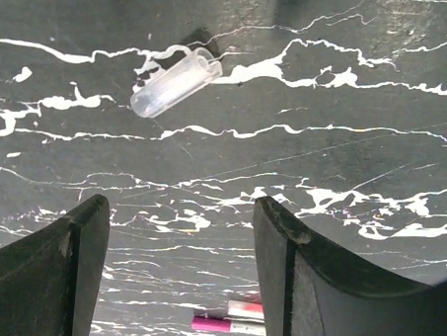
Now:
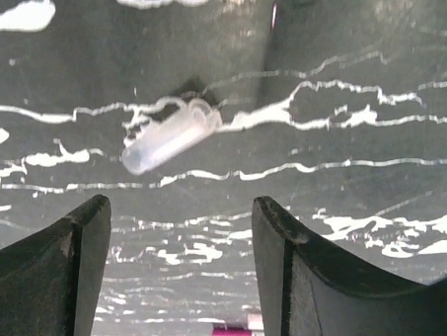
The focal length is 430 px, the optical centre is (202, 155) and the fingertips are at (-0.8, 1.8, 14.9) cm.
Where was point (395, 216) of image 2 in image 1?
[371, 192]
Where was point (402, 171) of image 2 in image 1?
[378, 140]
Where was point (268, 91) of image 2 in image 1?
[265, 44]
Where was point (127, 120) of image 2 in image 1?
[139, 66]
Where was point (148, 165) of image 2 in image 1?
[152, 115]
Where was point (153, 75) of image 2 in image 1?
[167, 21]
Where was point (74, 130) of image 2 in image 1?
[90, 73]
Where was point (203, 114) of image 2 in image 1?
[206, 64]
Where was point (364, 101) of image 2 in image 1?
[346, 62]
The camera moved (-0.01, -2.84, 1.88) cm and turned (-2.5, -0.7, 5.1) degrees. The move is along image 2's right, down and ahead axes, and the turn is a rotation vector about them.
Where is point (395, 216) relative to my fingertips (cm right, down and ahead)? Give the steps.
Same point in image 1: (371, 192)
Lens distortion: small
Corrected for the turn = (371, 192) rotated by (2.5, 0.7, -5.1) degrees = (379, 158)
Parallax in y = 158 - 216 = -58 px
Pixels from centre = 158 - 155 = 3 px
Depth = (focal length * move down - pixels from centre * move ahead) / parallax = (430 * (-2.84) - 3 * 1.88) / (-58) = (-1221.2 - 5.64) / (-58) = -1226.84 / (-58) = 21.2 cm
Right of the camera = (x - centre x) * depth / focal length = (395 - 202) * 21.2 / 430 = 9.5 cm
Down from the camera = (y - centre y) * depth / focal length = (216 - 155) * 21.2 / 430 = 3.0 cm
Offset = (right, down, depth) - fingertips = (9.5, 3.0, 21.2) - (-0.8, 1.8, 14.9) = (10.3, 1.2, 6.3) cm
Between the fingers? no
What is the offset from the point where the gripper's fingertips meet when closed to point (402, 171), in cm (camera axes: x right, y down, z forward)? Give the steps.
Same point in image 1: (378, 140)
Lens distortion: small
Corrected for the turn = (378, 140) rotated by (2.5, 0.7, -5.1) degrees = (382, 105)
Parallax in y = 105 - 171 = -66 px
Pixels from centre = 105 - 155 = -50 px
Depth = (focal length * move down - pixels from centre * move ahead) / parallax = (430 * (-2.84) - (-50) * 1.88) / (-66) = (-1221.2 - (-94)) / (-66) = -1127.2 / (-66) = 17.1 cm
Right of the camera = (x - centre x) * depth / focal length = (402 - 202) * 17.1 / 430 = 8.0 cm
Down from the camera = (y - centre y) * depth / focal length = (171 - 155) * 17.1 / 430 = 0.6 cm
Offset = (right, down, depth) - fingertips = (8.0, 0.6, 17.1) - (-0.8, 1.8, 14.9) = (8.8, -1.2, 2.2) cm
Between the fingers? no
